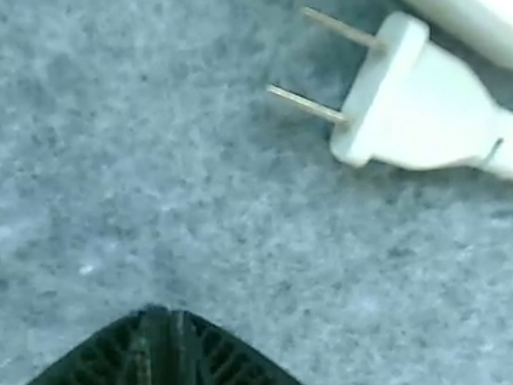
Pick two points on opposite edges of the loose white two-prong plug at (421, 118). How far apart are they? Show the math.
Real size ≈ 2.0 cm
Opposite edges: (415, 168), (431, 42)
Size in the image = sqrt((431 - 415)^2 + (168 - 42)^2) = 127 px
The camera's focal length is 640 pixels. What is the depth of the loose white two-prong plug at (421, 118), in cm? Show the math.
Distance = focal length * real size / size in the image = 640 * 2.0 / 127 = 10.1 cm
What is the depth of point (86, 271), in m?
0.117
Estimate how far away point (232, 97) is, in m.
0.110
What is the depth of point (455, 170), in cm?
11.5
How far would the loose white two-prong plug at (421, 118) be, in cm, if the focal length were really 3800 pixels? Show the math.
Distance = focal length * real size / size in the image = 3800 * 2.0 / 127 = 59.8 cm
